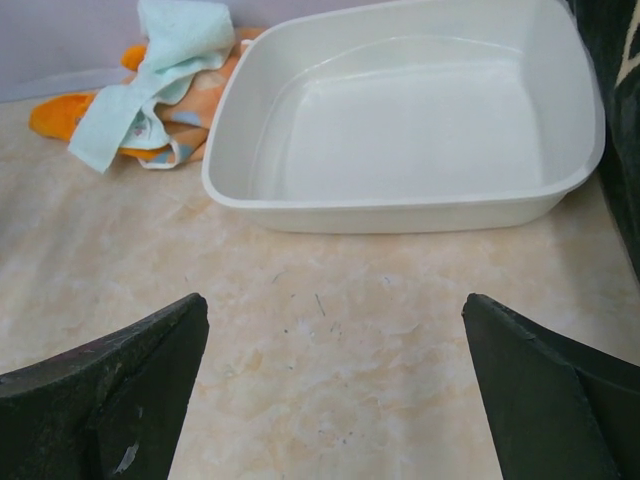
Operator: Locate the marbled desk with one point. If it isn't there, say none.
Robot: (75, 250)
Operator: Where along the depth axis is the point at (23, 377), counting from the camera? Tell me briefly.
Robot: Approximately 3 in.
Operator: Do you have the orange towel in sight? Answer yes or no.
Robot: yes
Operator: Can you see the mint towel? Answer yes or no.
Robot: yes
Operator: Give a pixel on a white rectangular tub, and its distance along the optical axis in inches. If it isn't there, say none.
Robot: (376, 214), 14 in
